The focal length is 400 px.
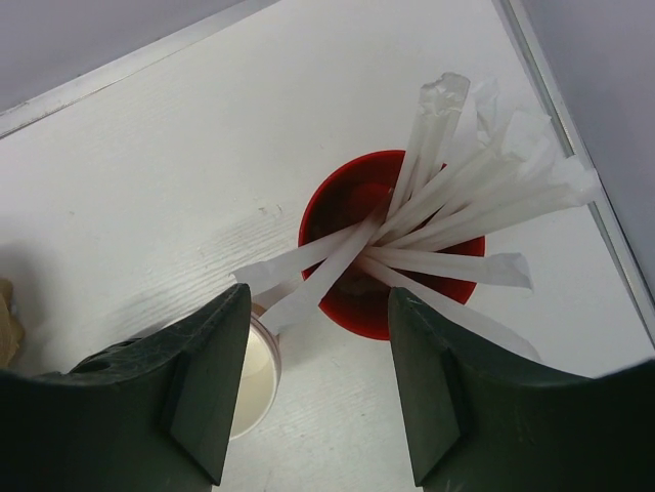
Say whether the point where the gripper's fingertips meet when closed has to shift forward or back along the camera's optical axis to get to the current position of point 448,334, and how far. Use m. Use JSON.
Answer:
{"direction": "back", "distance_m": 0.053}

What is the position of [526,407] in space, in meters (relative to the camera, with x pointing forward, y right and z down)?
(0.050, 0.025, 0.020)

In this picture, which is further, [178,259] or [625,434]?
[178,259]

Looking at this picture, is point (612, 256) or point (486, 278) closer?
point (486, 278)

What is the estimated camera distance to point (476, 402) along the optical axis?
6.6cm

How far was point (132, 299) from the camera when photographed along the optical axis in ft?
1.239

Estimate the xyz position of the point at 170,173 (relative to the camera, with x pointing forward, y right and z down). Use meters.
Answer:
(0.375, -0.145, -0.066)

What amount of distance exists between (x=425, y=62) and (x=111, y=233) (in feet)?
1.097

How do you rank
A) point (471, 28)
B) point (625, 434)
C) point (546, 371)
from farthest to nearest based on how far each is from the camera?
1. point (471, 28)
2. point (546, 371)
3. point (625, 434)

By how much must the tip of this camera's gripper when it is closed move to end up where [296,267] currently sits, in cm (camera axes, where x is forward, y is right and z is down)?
(5.9, -1.2, -0.7)

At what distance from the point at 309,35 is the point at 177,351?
36.0 centimetres

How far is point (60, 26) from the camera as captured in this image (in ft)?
1.039

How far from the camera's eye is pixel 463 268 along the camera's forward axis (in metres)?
0.201

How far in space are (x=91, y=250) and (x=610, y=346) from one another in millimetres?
497

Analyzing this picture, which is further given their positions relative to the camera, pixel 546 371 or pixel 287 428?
pixel 287 428

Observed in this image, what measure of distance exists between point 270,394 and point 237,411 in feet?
0.090

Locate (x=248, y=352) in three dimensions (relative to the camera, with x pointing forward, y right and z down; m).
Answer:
(0.336, -0.064, 0.090)

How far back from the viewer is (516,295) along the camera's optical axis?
37.5cm

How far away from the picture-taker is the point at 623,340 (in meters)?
0.375

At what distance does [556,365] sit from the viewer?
376 mm

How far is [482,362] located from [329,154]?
0.315m

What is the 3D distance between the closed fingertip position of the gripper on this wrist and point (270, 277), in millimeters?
50

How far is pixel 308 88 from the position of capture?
0.373 m

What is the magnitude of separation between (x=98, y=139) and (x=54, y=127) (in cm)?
4.4

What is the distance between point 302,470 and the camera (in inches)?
14.96

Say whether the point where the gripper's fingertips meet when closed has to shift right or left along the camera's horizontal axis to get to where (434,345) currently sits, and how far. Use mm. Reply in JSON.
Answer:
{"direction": "right", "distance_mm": 27}

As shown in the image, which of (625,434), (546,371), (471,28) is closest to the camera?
(625,434)
